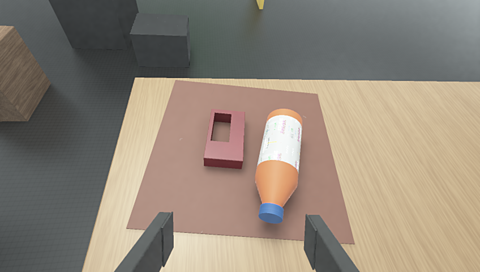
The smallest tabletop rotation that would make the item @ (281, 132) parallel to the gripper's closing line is 78 deg.
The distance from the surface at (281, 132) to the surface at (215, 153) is 10.1cm.
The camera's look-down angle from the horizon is 51 deg.
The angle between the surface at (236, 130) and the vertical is 90 deg.
